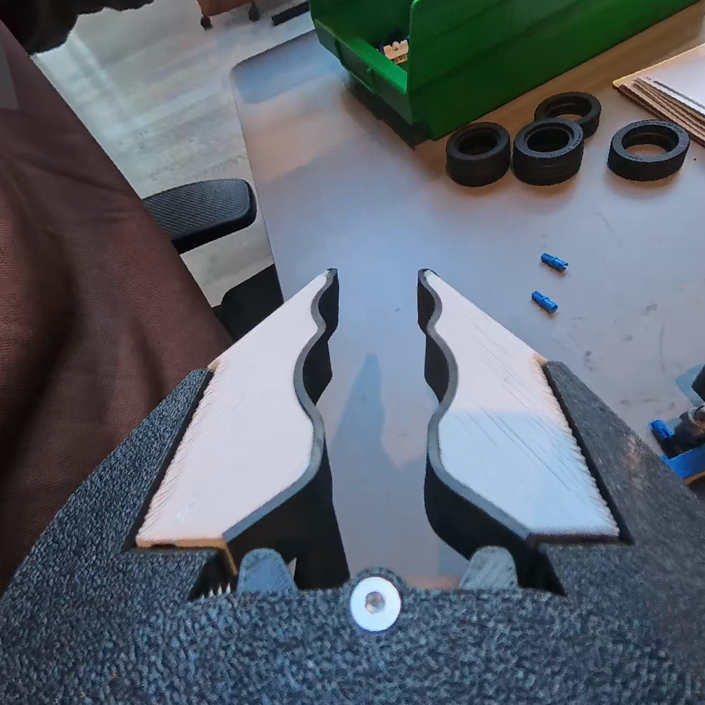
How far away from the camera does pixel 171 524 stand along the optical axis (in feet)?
0.222

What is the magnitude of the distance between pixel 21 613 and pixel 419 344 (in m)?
0.207

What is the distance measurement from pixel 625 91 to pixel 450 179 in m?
0.142

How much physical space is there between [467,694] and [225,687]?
25 mm

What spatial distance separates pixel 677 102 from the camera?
0.852 feet

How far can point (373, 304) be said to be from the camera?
10.67 inches

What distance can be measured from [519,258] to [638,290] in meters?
0.065

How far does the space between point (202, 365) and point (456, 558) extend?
0.189m

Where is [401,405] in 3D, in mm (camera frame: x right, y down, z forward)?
(27, 27, 231)

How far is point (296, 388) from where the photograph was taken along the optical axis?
0.090 metres

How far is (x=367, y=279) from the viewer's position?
0.283m

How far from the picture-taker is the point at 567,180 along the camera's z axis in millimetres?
273

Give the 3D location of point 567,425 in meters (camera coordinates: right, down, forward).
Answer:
(0.040, 0.013, 0.080)

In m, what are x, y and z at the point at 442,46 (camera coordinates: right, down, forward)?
(0.061, -0.202, 0.273)

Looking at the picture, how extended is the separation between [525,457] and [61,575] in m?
0.069

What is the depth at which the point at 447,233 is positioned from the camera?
282 millimetres

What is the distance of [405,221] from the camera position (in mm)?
300

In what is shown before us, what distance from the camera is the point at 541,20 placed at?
0.933 feet
